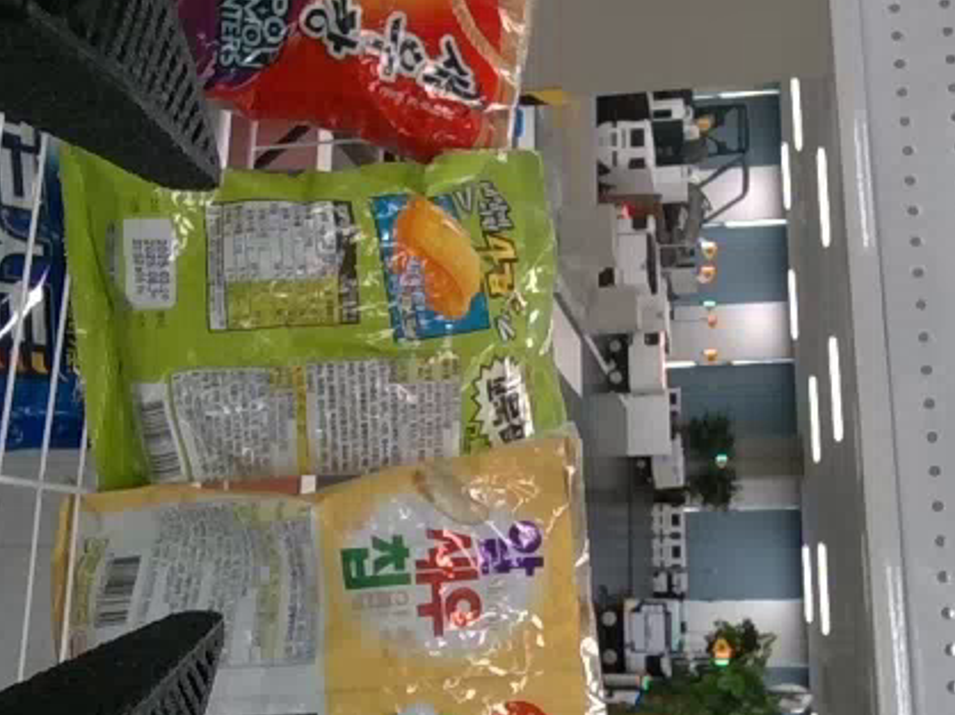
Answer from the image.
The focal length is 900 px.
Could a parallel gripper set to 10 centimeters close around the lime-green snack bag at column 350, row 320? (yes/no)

No.

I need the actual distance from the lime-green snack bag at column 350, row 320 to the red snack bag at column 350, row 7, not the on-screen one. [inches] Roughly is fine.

Roughly 6 inches.

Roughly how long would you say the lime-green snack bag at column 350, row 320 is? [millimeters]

Roughly 219 millimeters.

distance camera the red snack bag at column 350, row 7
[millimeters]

Roughly 414 millimeters.

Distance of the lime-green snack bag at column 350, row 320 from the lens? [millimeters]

Roughly 409 millimeters.

